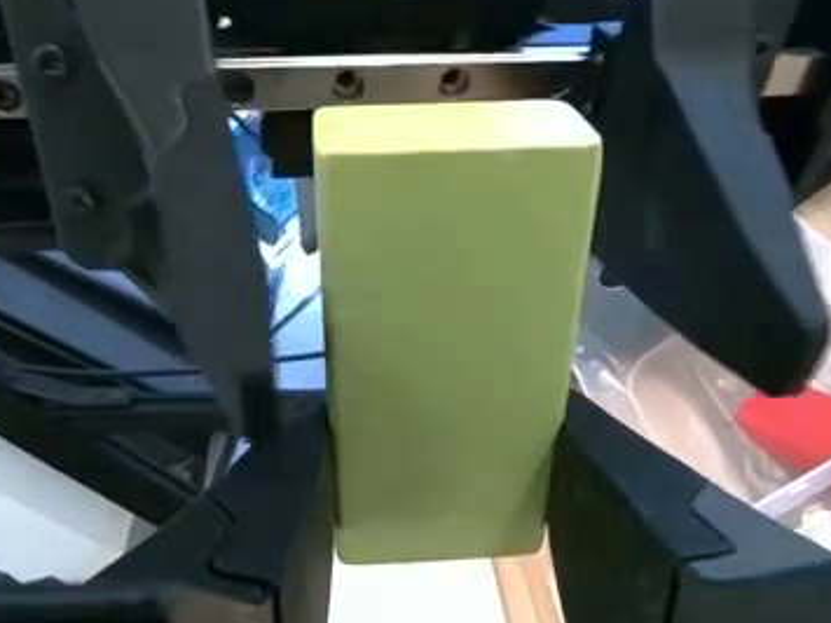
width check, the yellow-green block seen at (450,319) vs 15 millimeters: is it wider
yes
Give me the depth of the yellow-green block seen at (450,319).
8.8 centimeters
